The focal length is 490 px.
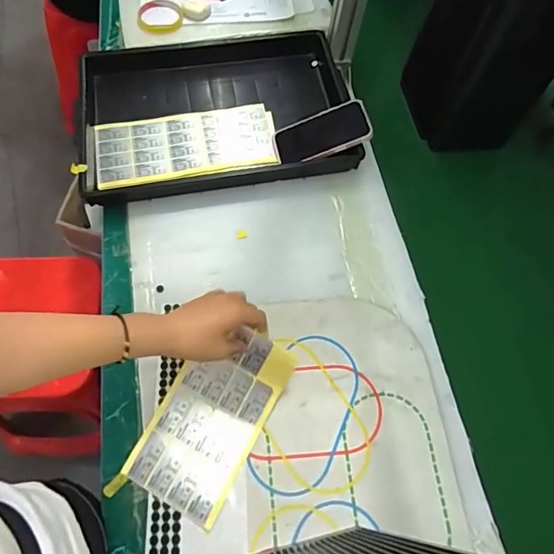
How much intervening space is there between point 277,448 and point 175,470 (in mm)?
120

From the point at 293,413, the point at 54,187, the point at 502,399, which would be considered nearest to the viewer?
the point at 293,413

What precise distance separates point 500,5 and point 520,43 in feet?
0.201

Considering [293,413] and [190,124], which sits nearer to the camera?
[293,413]

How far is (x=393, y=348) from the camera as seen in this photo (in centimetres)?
65.9

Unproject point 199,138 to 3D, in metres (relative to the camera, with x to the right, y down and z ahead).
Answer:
(-0.125, -0.223, 0.764)

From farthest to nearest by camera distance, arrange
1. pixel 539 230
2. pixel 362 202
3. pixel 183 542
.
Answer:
pixel 539 230, pixel 362 202, pixel 183 542

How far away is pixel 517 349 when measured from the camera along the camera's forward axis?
971 millimetres

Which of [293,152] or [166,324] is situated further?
[293,152]

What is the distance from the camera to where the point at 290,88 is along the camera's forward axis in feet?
2.872

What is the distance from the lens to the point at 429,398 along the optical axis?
24.99 inches

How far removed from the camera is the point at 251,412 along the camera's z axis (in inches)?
24.18

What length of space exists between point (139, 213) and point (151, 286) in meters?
0.123

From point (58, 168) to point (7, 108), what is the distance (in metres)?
0.435

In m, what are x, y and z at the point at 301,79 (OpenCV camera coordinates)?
(0.045, -0.360, 0.861)

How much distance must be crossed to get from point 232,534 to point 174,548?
6.2cm

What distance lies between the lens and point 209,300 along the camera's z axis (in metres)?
0.563

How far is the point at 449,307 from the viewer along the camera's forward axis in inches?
39.07

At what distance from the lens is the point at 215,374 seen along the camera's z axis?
620 millimetres

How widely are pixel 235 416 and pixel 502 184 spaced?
0.613 meters

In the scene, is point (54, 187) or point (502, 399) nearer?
point (502, 399)

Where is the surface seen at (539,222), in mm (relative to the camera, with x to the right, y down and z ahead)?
(464, -99, 883)

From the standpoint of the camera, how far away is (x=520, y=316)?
3.129ft
